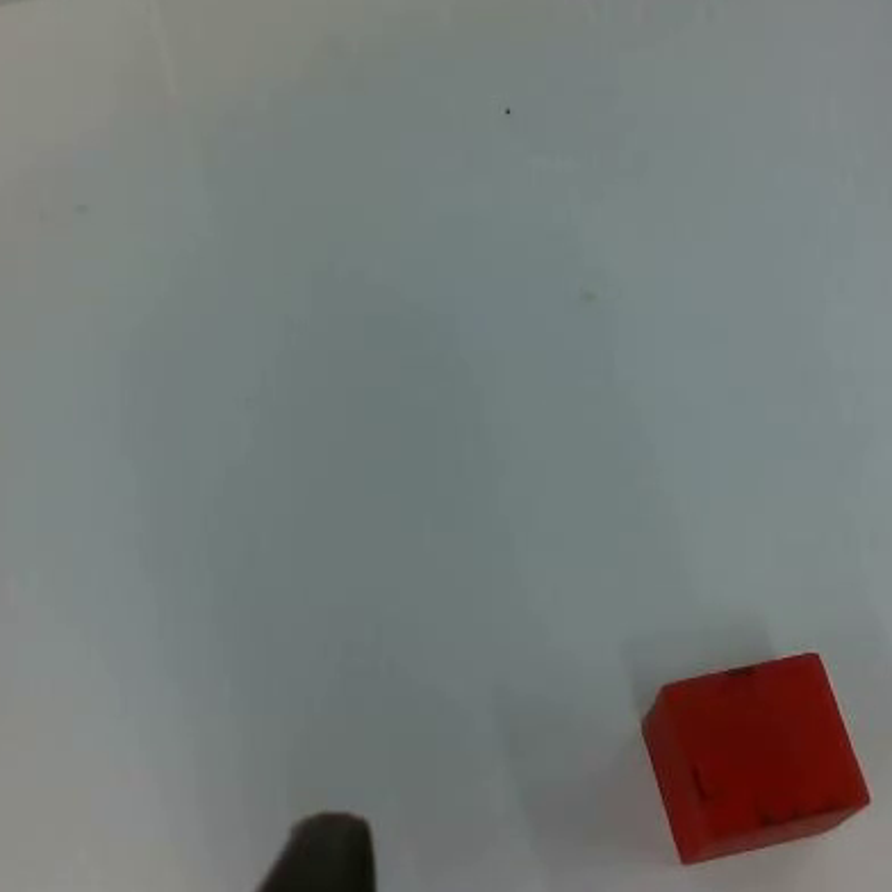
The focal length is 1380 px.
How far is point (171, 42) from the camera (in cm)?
58.7
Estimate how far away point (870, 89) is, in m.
0.573
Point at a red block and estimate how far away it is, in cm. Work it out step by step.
Pixel: (756, 758)
Edge pixels: (658, 782), (844, 729)
Span in pixels = sqrt((844 - 658)**2 + (782 - 729)**2) = 193 px
Actual span ~ 6.1 cm
Distance = focal length * actual span / span in pixels = 1380 * 6.1 / 193 = 43.6 cm
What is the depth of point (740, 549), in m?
0.493
